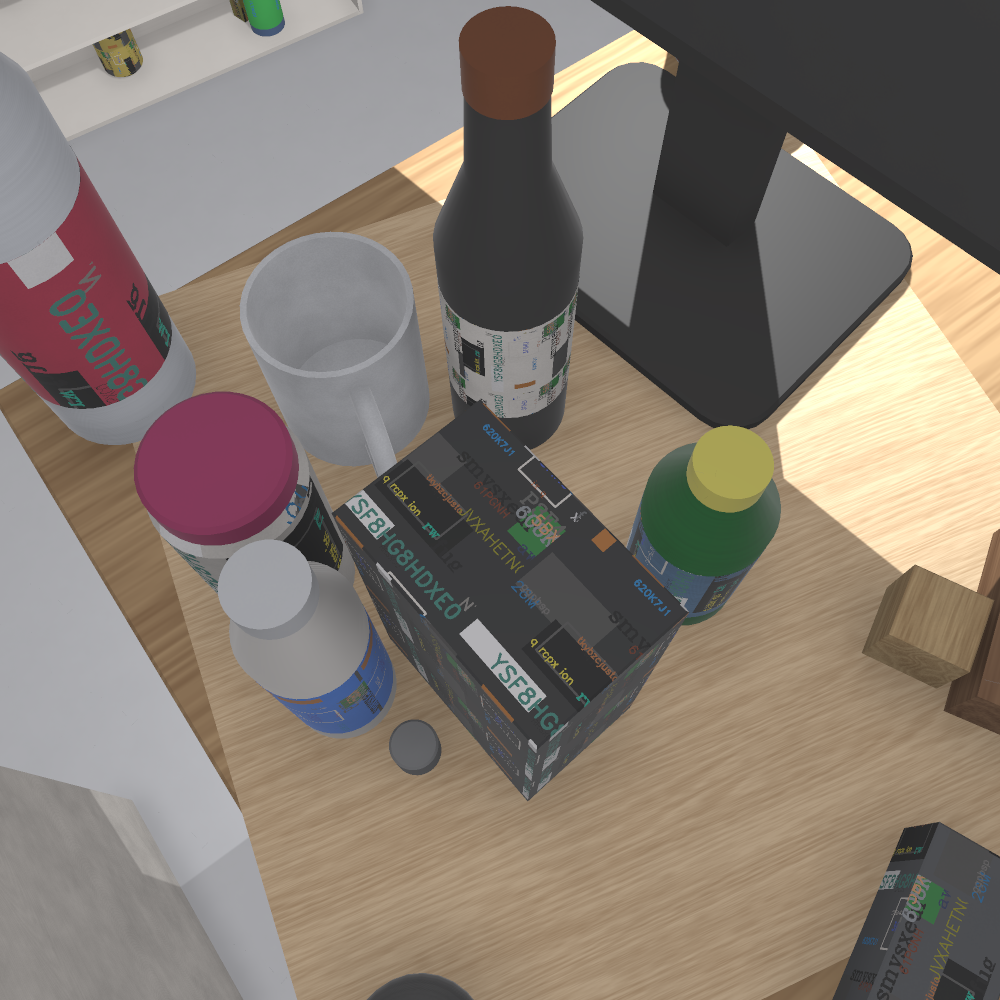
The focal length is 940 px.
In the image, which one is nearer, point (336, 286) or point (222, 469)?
point (222, 469)

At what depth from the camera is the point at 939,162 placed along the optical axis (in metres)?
0.38

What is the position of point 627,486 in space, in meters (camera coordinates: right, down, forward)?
(0.065, -0.007, 0.484)

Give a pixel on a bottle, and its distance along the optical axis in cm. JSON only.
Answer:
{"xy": [508, 232], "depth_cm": 34.4}

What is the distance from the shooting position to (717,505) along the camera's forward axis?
1.154ft

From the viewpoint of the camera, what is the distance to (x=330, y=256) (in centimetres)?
44.9

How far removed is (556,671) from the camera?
28.5cm

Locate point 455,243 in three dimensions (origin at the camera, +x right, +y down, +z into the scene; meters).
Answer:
(-0.017, -0.097, 0.358)

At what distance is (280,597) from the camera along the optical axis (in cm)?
29.9

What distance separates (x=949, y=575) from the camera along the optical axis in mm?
464

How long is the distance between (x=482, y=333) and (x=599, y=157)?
22.1cm

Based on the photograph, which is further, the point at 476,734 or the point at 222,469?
the point at 476,734

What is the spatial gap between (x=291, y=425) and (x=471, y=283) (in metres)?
0.15

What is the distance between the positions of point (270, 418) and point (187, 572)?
15.8 cm

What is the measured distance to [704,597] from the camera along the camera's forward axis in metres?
0.41

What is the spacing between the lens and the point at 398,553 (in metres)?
0.30

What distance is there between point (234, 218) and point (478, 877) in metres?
1.38

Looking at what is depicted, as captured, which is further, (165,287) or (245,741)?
(165,287)

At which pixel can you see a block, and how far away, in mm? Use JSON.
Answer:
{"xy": [928, 627], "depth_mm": 417}
